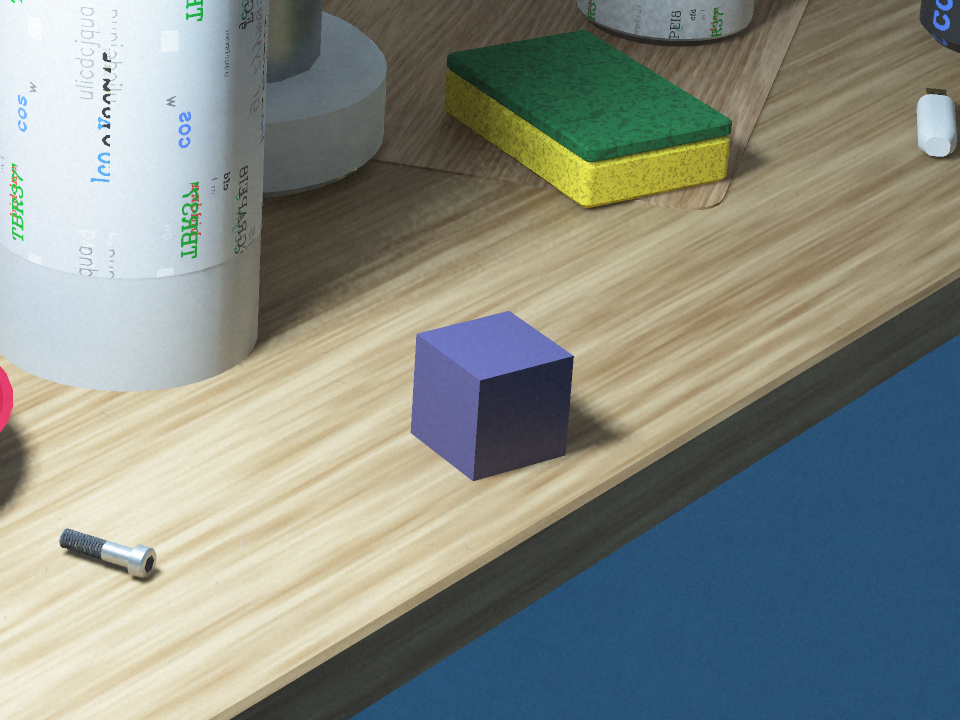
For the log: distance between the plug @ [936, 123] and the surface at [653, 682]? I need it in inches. 56.6 inches
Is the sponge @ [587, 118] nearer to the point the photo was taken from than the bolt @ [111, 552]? no
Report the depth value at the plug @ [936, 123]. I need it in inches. 48.5 inches
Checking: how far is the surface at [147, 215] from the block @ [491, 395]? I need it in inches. 4.8 inches
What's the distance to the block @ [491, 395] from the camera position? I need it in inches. 38.4 inches
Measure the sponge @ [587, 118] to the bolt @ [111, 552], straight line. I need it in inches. 12.9 inches
